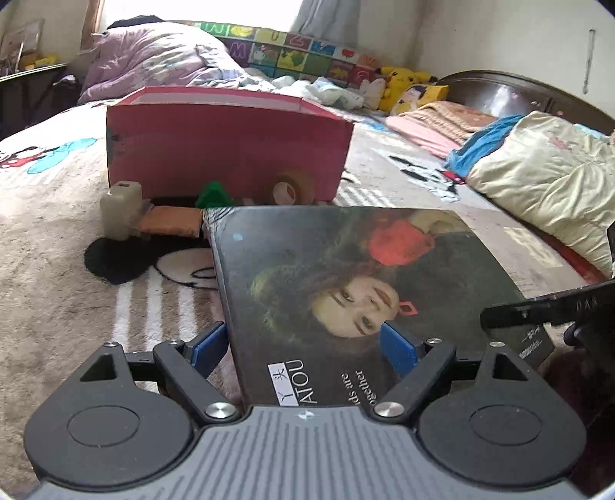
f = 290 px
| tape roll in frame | Yes |
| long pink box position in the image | (227, 154) |
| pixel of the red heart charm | No red heart charm visible |
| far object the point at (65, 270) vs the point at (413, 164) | The point at (413, 164) |
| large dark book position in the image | (346, 277) |
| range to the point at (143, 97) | 35.1 centimetres |
